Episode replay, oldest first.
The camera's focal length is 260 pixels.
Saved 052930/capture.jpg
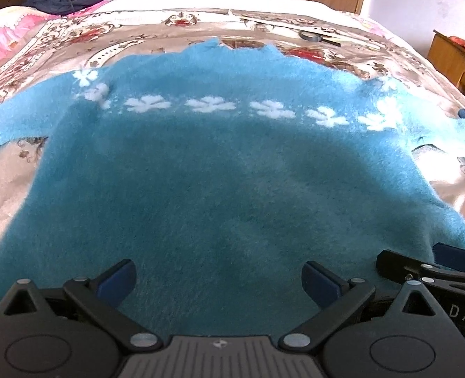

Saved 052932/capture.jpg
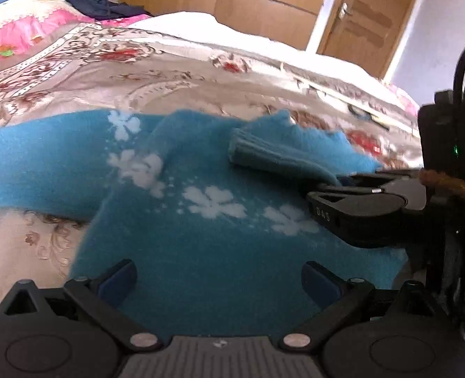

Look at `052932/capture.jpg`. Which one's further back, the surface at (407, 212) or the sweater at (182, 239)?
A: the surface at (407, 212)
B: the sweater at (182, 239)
B
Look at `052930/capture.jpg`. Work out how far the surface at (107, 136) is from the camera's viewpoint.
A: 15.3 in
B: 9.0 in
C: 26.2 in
B
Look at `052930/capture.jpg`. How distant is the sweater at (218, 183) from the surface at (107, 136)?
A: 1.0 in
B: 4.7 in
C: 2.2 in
B
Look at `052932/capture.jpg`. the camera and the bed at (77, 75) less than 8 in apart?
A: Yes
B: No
B
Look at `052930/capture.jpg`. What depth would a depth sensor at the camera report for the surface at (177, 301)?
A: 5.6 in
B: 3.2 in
A
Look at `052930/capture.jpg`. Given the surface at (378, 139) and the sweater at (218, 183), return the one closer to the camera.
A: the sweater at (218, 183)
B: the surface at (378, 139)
A
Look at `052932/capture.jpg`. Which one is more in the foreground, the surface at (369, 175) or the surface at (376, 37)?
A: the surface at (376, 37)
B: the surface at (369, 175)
B
